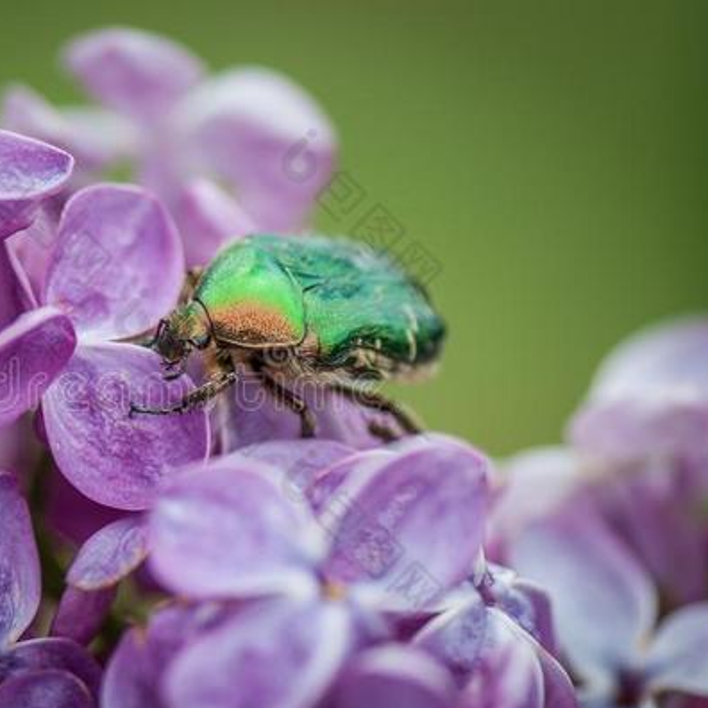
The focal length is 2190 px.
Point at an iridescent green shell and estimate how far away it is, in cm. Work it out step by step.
Pixel: (322, 301)
Opposite edges: (204, 274), (444, 329)
Apparent size = √((444 − 204)² + (329 − 274)²) = 246 px
Real size ≈ 1.4 cm
Depth = focal length × real size ÷ apparent size = 2190 × 1.4 ÷ 246 = 12.5 cm
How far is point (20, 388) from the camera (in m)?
0.11
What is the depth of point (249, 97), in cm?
16.4
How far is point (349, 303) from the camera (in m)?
0.13
